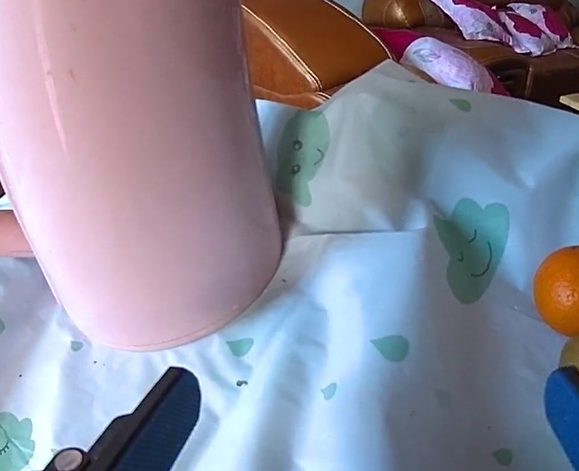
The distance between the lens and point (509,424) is 13.4 centimeters.
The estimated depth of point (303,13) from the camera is 99.7 centimeters.
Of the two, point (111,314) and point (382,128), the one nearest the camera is point (111,314).
